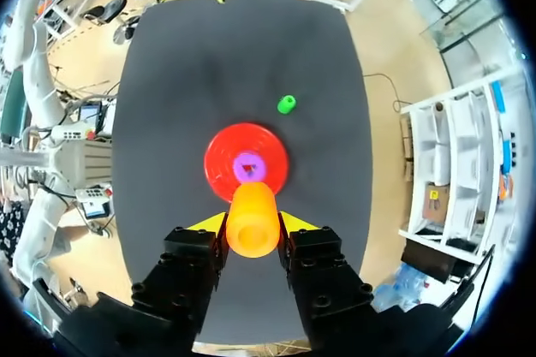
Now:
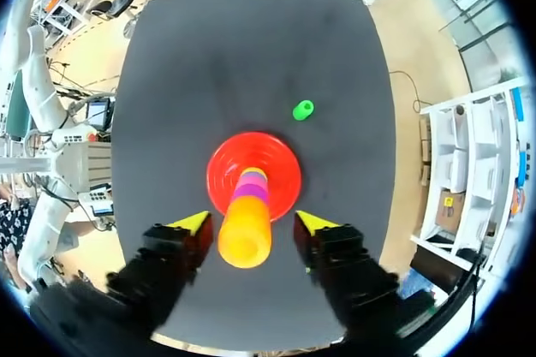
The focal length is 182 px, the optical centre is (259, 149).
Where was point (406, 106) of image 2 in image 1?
[385, 105]
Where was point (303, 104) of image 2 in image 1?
[286, 99]
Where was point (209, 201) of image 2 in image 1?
[208, 187]
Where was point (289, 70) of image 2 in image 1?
[274, 71]
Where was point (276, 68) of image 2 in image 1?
[263, 70]
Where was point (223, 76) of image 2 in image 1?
[217, 77]
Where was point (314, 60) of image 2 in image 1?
[296, 62]
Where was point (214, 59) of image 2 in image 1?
[208, 62]
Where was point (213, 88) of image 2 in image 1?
[208, 87]
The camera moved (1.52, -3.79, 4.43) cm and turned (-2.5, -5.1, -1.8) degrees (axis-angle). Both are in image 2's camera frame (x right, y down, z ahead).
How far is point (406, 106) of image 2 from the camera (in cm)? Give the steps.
In image 1: (385, 105)
Lens distortion: too large to triangulate
Estimated depth ≈ 104.1 cm
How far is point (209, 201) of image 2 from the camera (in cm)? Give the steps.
In image 1: (208, 187)
Lens distortion: small
Without the rotation = (208, 187) rotated by (2.5, 5.1, 1.8) degrees = (224, 177)
Disparity in y = 177 - 201 = -24 px
Pixels from centre = 177 - 149 = 28 px
Depth = (focal length · move down - pixels from centre · move ahead) / disparity = (182 · (-3.79) - 28 · 4.43) / (-24) = (-689.78 - 124.04) / (-24) = -813.82 / (-24) = 33.9 cm
